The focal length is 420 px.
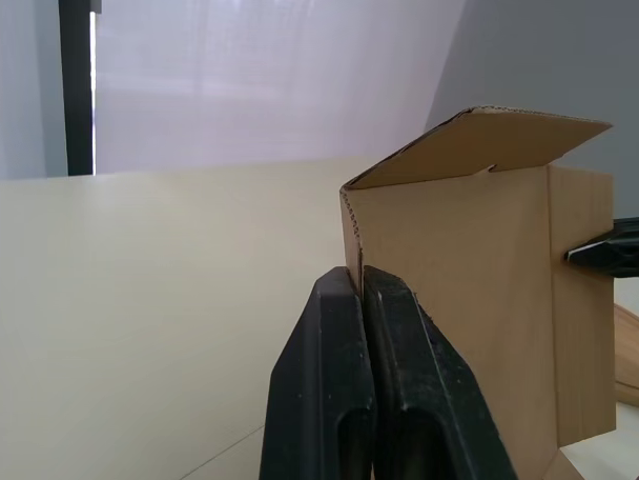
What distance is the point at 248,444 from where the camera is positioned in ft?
0.771

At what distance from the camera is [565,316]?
226 mm

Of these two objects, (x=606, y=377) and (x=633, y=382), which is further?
(x=633, y=382)

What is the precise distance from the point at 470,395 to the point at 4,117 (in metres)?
0.683

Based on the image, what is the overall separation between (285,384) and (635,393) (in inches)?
15.56

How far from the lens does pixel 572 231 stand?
8.76 inches

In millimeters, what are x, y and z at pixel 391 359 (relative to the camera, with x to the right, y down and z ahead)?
(11, 18, 63)

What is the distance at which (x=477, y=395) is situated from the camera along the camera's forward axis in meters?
0.061

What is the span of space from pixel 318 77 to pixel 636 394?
71.0cm

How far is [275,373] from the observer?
64mm

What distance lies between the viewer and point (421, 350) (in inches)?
2.55

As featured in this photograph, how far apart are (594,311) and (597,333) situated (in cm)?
1.3

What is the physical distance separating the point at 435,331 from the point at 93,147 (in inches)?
26.67

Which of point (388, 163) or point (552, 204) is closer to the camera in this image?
point (388, 163)

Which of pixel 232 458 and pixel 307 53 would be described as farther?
pixel 307 53

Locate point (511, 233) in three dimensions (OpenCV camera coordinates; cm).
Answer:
(8.9, -0.3, 19.3)

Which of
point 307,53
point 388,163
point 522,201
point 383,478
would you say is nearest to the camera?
point 383,478

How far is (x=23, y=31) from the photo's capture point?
513mm

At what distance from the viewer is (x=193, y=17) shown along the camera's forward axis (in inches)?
24.82

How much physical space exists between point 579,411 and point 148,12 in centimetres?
67.3

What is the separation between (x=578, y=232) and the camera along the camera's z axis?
223mm

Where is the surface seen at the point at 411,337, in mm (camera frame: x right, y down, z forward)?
(15, 16, 66)

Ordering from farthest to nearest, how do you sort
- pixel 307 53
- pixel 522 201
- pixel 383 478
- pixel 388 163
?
pixel 307 53, pixel 522 201, pixel 388 163, pixel 383 478
